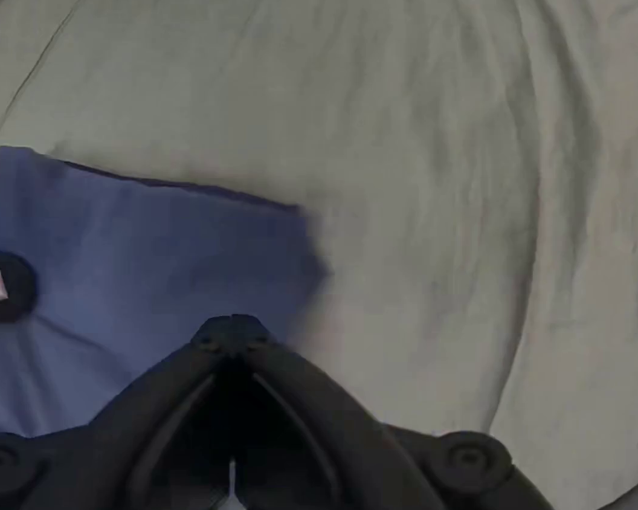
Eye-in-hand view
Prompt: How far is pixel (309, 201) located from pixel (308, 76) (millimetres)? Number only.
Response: 91

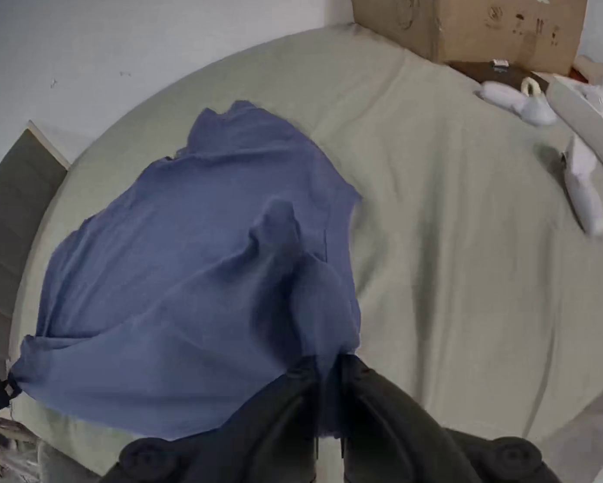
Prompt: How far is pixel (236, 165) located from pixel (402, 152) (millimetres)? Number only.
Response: 202

